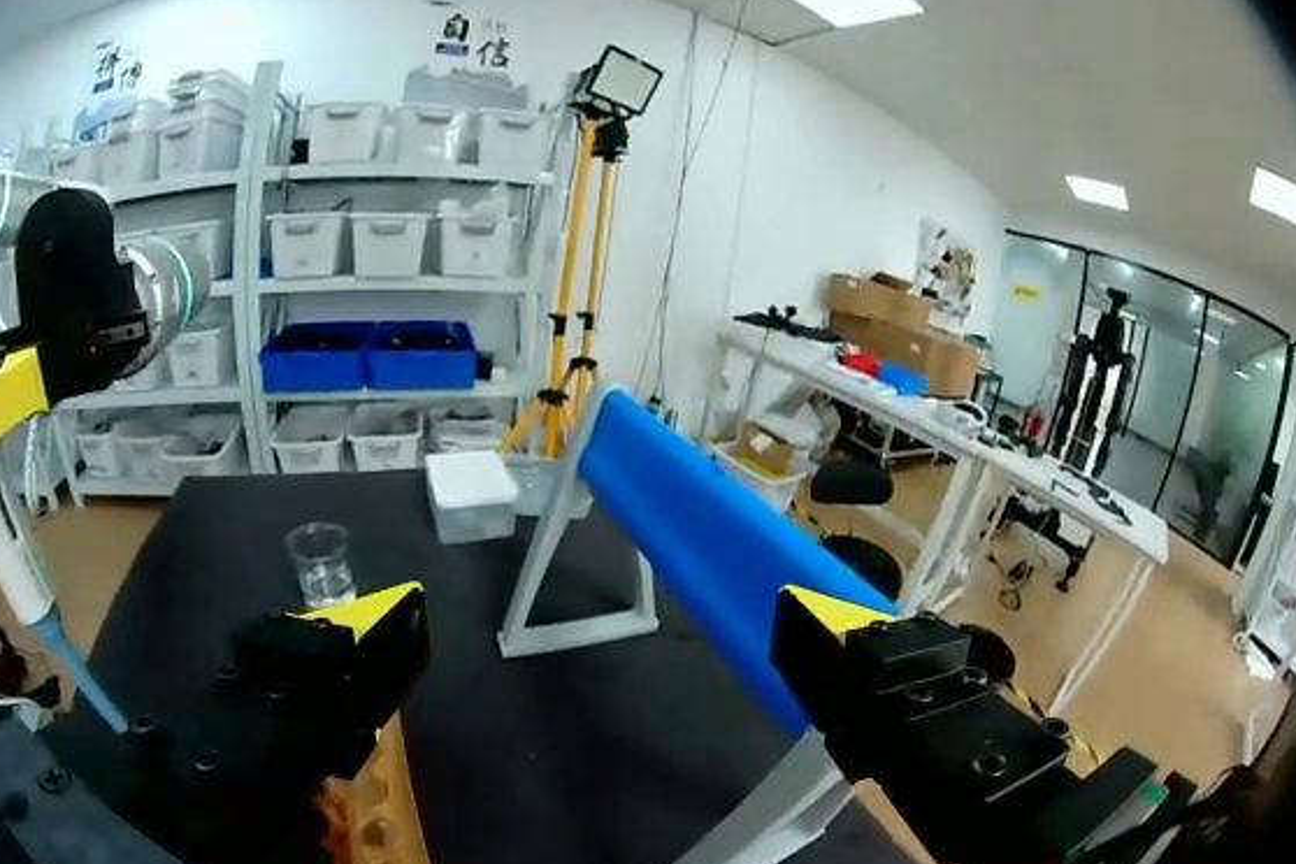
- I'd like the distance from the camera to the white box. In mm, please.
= 587
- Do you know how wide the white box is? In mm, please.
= 114
